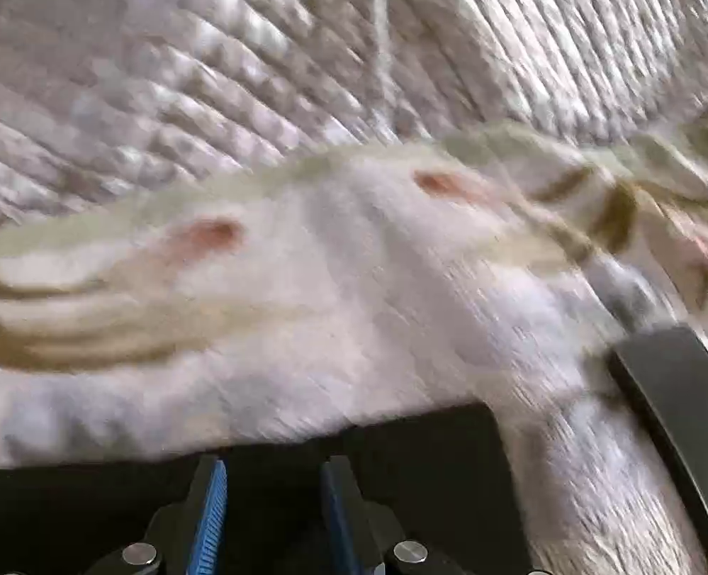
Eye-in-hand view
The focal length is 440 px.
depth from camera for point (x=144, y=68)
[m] approx. 0.310 metres
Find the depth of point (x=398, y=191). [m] approx. 0.296 metres
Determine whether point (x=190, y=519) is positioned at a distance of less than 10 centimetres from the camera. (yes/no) yes
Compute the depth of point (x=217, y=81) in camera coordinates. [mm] approx. 357 millimetres
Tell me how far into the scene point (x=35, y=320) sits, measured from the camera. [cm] approx. 21.9 centimetres
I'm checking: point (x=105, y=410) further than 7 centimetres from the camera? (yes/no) yes
